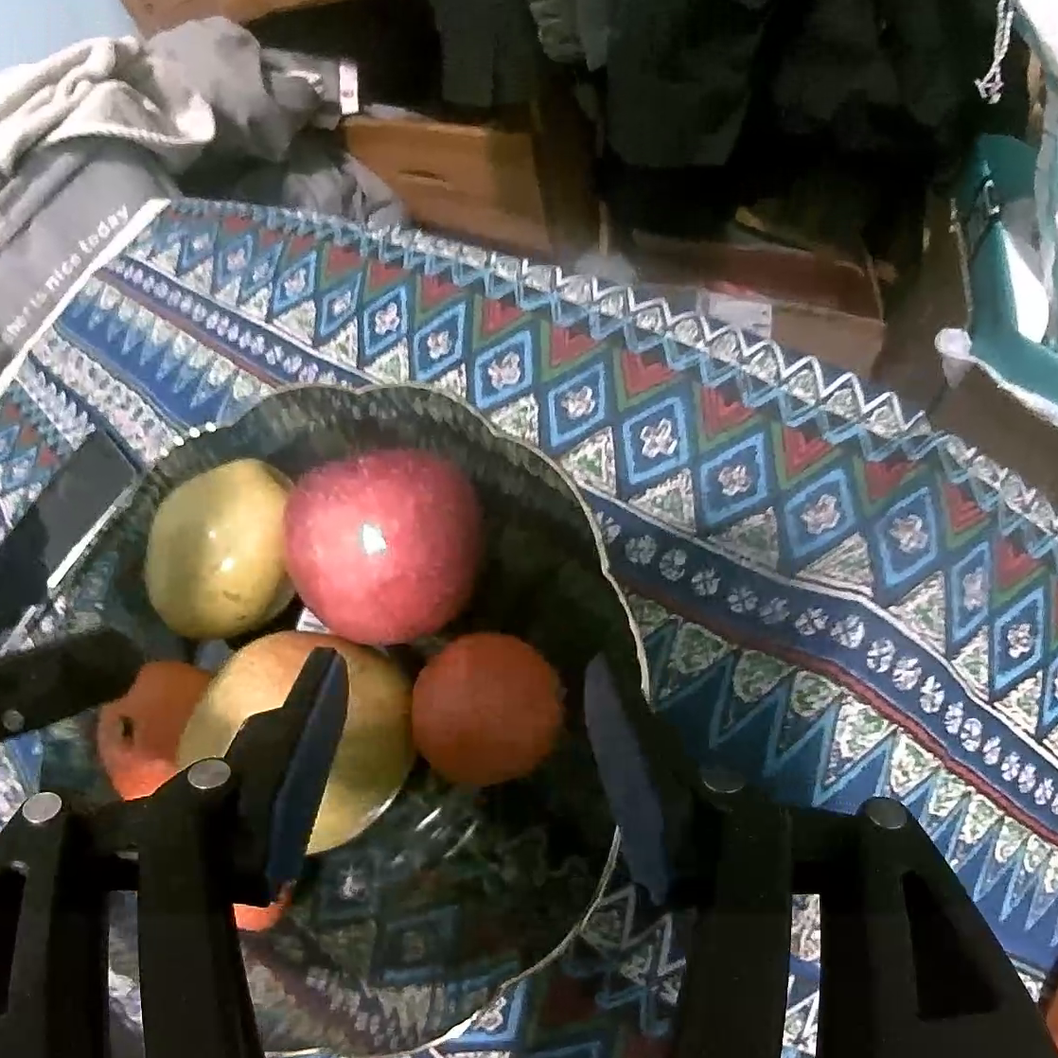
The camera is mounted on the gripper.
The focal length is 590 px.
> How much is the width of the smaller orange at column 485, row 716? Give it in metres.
0.04 m
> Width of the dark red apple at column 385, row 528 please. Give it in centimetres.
6 cm
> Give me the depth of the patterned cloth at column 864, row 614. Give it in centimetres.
15 cm
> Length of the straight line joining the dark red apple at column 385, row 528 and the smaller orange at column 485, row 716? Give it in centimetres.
6 cm
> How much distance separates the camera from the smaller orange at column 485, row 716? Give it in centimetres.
16 cm
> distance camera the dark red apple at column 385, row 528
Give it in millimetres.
163 mm
